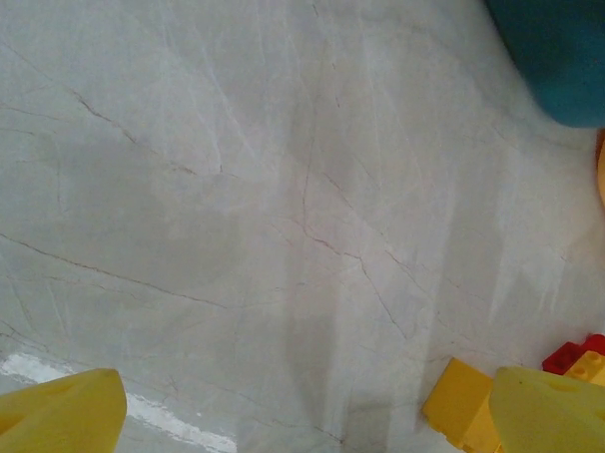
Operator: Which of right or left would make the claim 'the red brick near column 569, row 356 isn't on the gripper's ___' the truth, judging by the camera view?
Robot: left
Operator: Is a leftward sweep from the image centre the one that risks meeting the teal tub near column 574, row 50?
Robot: no
